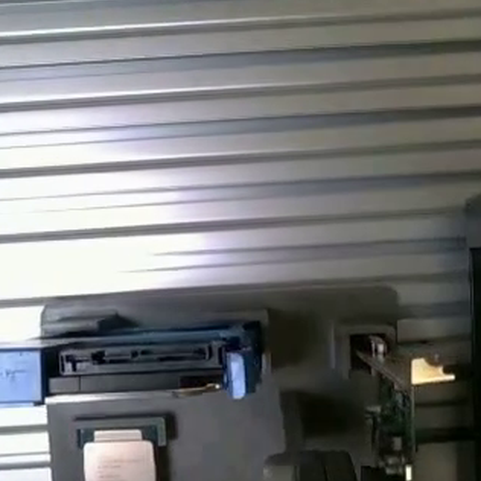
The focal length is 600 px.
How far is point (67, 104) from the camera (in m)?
0.367
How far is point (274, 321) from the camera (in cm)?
37.1
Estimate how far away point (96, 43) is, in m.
0.365
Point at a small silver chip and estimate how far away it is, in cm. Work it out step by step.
Location: (117, 458)
Endpoints: (84, 471), (156, 471)
Size in the image = 156 − 84 = 72 px
Real size ≈ 4.3 cm
Depth = focal length × real size ÷ size in the image = 600 × 4.3 ÷ 72 = 35.8 cm
